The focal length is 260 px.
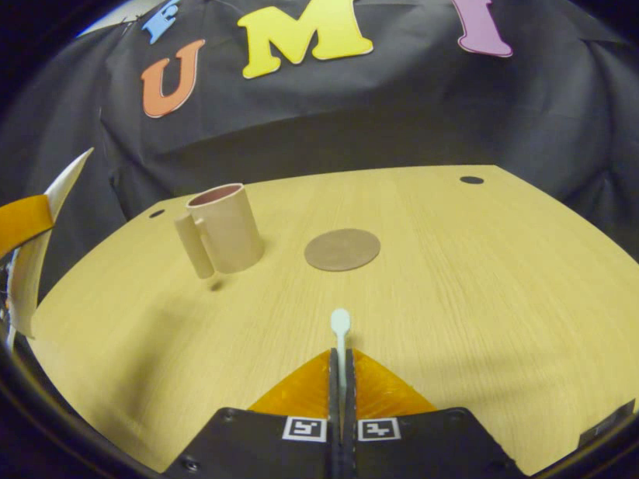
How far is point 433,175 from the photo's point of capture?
484 millimetres

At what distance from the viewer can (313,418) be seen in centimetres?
6.5

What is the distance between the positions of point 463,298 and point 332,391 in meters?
0.14

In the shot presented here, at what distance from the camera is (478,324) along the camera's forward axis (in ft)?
0.47

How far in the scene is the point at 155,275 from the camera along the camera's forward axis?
0.30m

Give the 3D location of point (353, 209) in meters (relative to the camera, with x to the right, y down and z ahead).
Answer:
(0.051, -0.051, 0.369)

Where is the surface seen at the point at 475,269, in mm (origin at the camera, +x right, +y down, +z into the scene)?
(146, 32, 200)

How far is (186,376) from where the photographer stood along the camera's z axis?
0.477 feet

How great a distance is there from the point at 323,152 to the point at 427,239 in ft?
1.42

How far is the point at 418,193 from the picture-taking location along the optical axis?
39.7 cm

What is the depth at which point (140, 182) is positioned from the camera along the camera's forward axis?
2.408 ft

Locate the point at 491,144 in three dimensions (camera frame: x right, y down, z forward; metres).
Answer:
(0.428, -0.280, 0.478)

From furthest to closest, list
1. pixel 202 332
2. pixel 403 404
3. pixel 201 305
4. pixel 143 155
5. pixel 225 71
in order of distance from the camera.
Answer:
pixel 143 155 > pixel 225 71 > pixel 201 305 > pixel 202 332 > pixel 403 404

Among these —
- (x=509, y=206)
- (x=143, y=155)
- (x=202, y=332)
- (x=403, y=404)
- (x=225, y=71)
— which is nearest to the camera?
(x=403, y=404)

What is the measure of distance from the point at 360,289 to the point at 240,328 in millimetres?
110

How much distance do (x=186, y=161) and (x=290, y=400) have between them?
0.78 meters

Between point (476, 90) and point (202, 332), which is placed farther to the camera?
point (476, 90)

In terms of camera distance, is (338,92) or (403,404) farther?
(338,92)

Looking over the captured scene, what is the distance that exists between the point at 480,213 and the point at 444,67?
17.15 inches

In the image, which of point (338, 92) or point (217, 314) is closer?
point (217, 314)

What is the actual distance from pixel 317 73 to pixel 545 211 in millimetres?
595

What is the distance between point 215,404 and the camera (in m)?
0.12

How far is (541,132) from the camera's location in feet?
1.30
